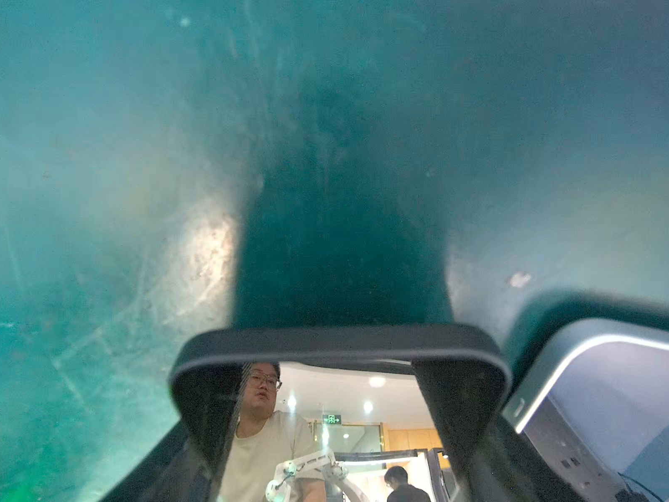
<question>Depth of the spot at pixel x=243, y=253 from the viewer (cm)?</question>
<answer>About 7.9 centimeters.</answer>
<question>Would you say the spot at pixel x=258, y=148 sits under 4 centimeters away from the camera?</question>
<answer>No.</answer>
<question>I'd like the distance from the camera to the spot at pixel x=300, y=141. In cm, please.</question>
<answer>About 6.6 centimeters.</answer>
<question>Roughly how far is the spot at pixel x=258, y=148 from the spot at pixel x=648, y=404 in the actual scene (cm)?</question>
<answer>About 14.4 centimeters.</answer>
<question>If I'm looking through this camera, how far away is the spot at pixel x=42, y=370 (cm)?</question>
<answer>About 9.8 centimeters.</answer>
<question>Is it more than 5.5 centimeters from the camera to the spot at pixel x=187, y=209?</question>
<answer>Yes.</answer>
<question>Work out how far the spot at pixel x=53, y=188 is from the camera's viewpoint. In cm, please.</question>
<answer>About 7.1 centimeters.</answer>
